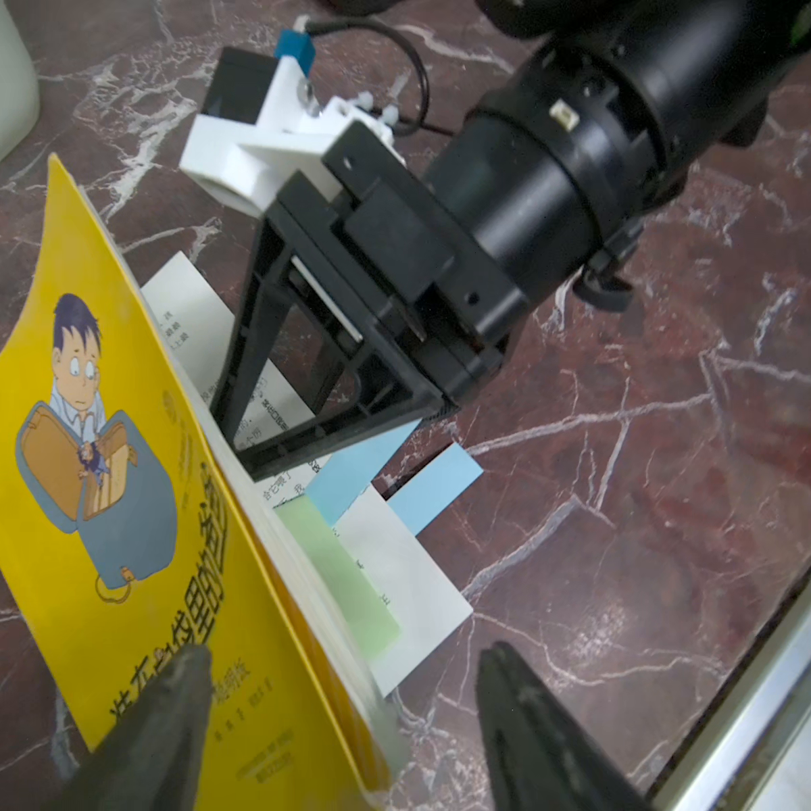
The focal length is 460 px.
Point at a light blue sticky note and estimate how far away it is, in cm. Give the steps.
Position in the image: (449, 474)
Opposite edges: (400, 518), (470, 456)
Size in the image = √((470 - 400)² + (518 - 456)²) = 94 px
True size ≈ 4.7 cm
Distance from the camera = focal length · true size / size in the image = 460 · 4.7 / 94 = 23.0 cm
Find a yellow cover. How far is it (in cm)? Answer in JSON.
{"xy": [107, 511], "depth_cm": 16.7}
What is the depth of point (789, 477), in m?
0.233
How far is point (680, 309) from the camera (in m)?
0.271
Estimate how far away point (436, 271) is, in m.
0.113
